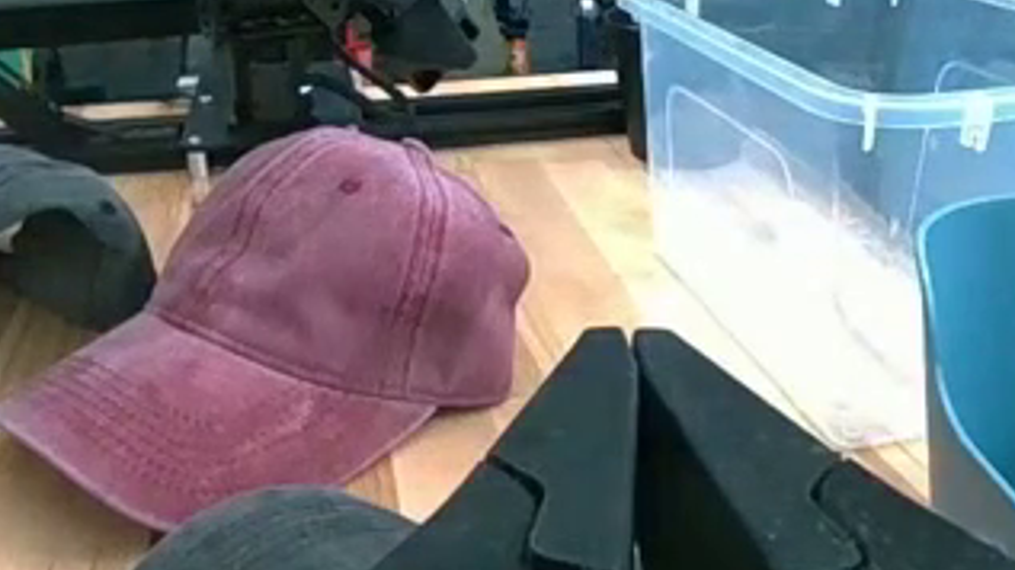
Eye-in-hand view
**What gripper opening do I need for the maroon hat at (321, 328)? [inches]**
4.7 in

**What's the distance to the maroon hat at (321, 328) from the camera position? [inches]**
16.0 in

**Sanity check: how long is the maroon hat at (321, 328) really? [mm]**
179 mm

